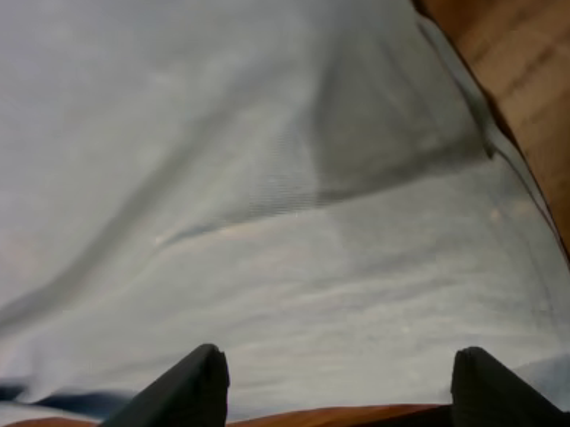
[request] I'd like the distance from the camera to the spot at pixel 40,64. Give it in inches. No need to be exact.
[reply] About 6 in
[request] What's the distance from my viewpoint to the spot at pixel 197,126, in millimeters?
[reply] About 142 mm
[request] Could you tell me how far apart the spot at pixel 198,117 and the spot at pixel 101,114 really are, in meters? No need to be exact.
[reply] About 0.03 m
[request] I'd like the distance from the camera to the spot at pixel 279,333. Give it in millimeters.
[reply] About 222 mm
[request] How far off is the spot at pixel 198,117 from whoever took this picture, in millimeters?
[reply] About 139 mm
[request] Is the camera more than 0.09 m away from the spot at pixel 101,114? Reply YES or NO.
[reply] YES
